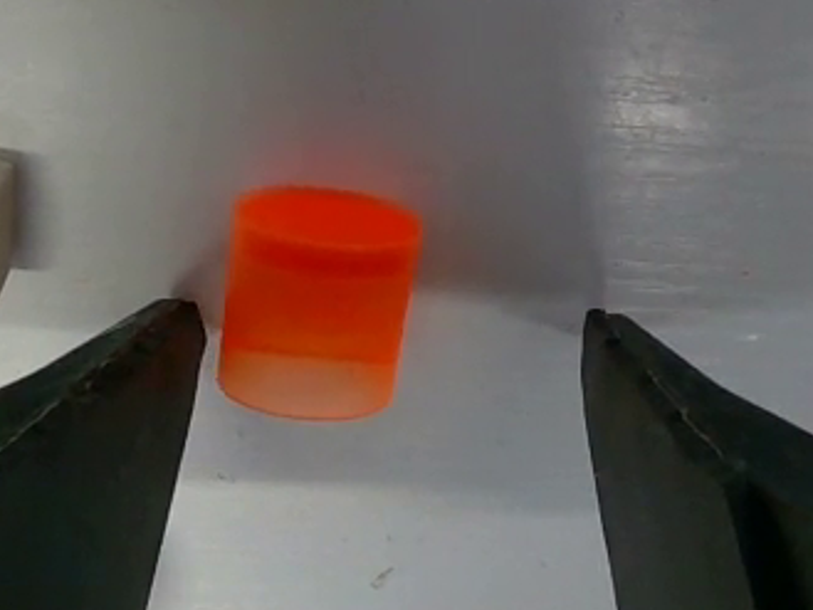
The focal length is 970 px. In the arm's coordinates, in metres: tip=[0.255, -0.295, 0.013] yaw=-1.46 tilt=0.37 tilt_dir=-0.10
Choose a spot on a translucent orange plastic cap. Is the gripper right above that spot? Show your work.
Translucent orange plastic cap: at (320, 258)
Going straight down, the gripper lands at: (383, 327)
Offset right in the image: about -0.009 m
Offset up in the image: about 0.017 m
Image right, in the arm's axes = (cos(yaw), sin(yaw)) = (cos(-1.46), sin(-1.46)) = (0.111, -0.994)
Image up, in the arm's axes = (-sin(yaw), cos(yaw)) = (0.994, 0.111)
Move = offset right * image right + offset up * image up = -0.009 * (0.111, -0.994) + 0.017 * (0.994, 0.111) = (0.016, 0.011) m
New position = tip + move = (0.255, -0.295) + (0.016, 0.011) = (0.271, -0.284) m
Distance to move = sqrt(0.016^2 + 0.011^2) = 0.019 m
Lined up (within 0.02 m)? 0.019 < 0.02, so yes
